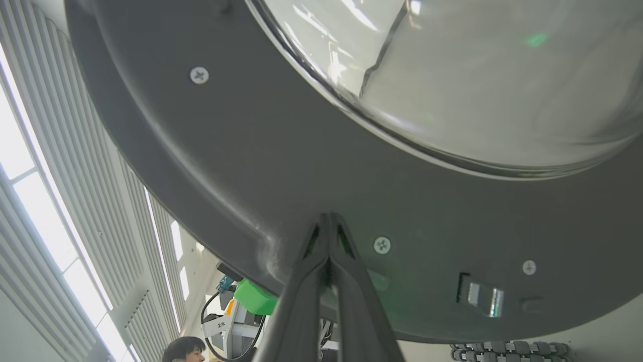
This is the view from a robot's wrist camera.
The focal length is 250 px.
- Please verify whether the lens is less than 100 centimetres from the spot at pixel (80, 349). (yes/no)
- no
